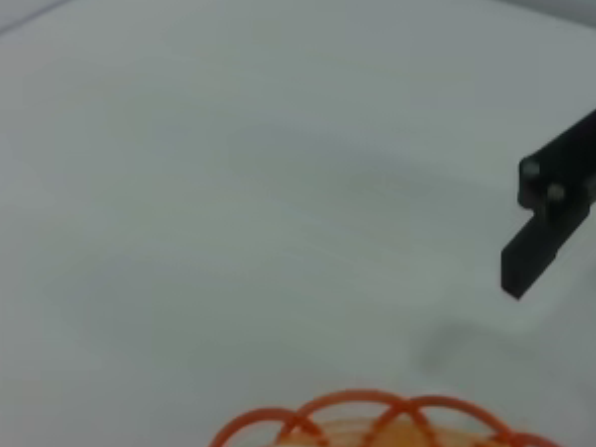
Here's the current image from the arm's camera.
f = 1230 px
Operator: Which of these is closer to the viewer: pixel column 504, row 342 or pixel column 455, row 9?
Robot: Pixel column 504, row 342.
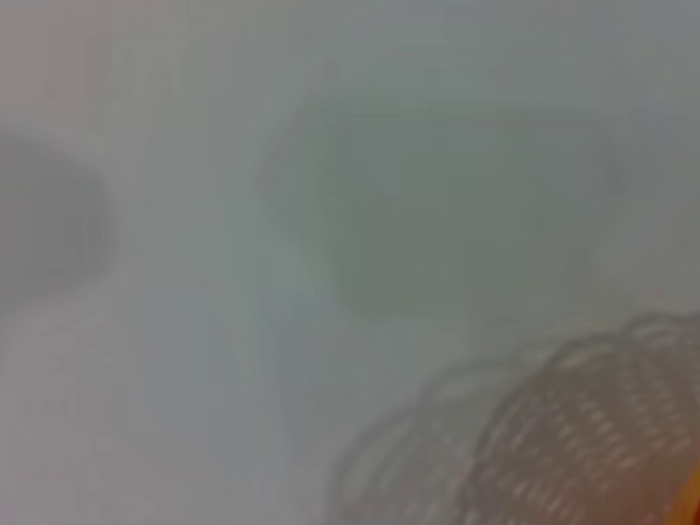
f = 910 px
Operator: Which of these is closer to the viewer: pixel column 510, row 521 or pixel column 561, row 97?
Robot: Pixel column 510, row 521.
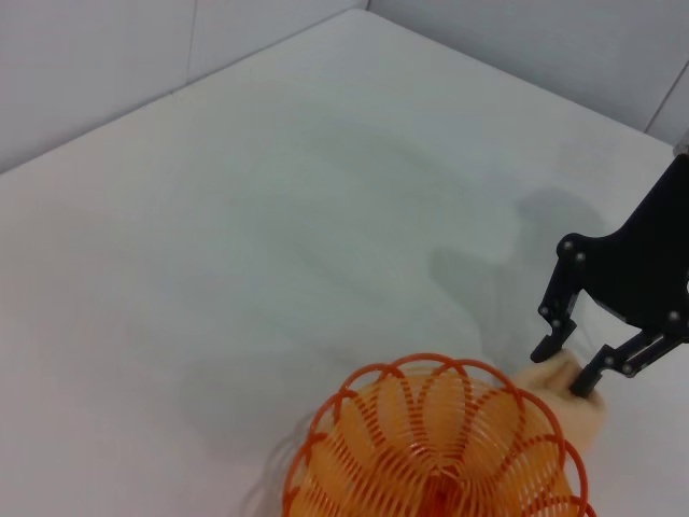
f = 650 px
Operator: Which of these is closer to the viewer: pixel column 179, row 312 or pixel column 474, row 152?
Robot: Pixel column 179, row 312.
